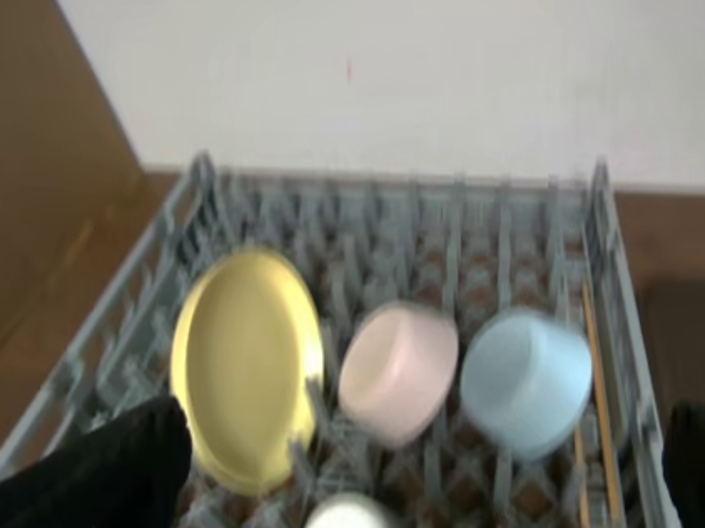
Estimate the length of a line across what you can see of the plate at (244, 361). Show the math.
Actual size ≈ 18.3 cm
Edges: (247, 249), (247, 493)
Apparent size = 493 − 249 = 244 px
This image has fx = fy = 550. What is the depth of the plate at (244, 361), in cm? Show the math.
Distance from the camera = focal length × actual size / apparent size = 550 × 18.3 / 244 = 41.2 cm
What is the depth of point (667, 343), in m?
0.551
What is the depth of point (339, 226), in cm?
67.5
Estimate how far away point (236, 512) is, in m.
0.449
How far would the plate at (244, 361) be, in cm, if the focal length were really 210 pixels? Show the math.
Distance from the camera = focal length × actual size / apparent size = 210 × 18.3 / 244 = 15.8 cm
